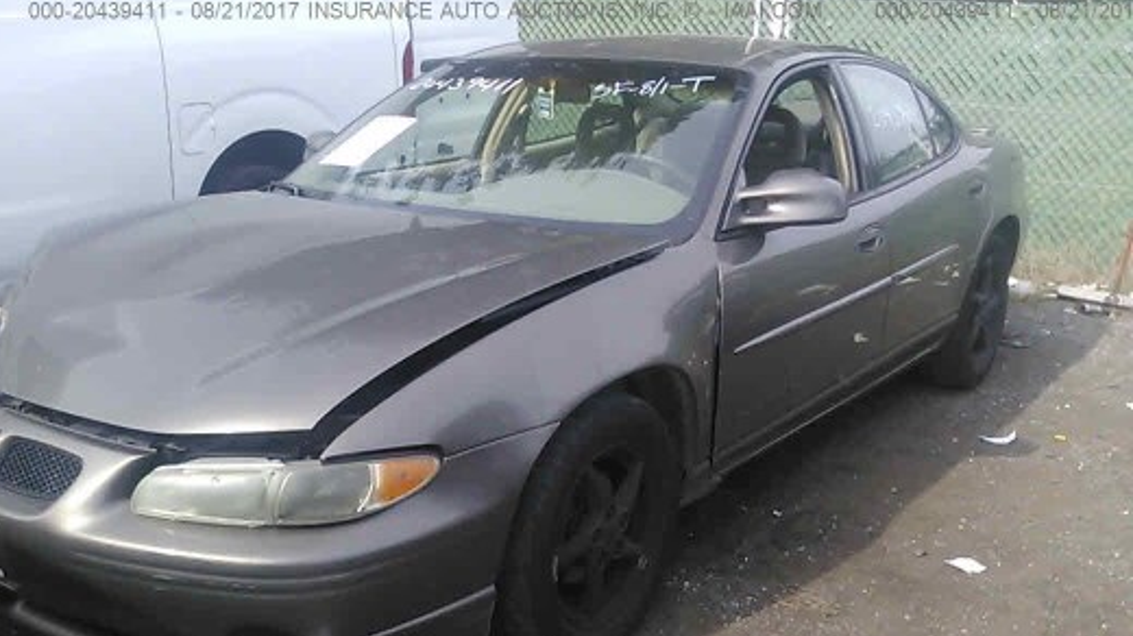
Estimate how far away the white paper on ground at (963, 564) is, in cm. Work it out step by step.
Opposite edges: (946, 563), (986, 567)
True size: about 12.6 cm
Size in pixels = sqrt((986 - 946)^2 + (567 - 563)^2) = 40 px
Focal length: about 1210 px
Distance from the camera = focal length * true size / size in pixels = 1210 * 12.6 / 40 = 381.1 cm
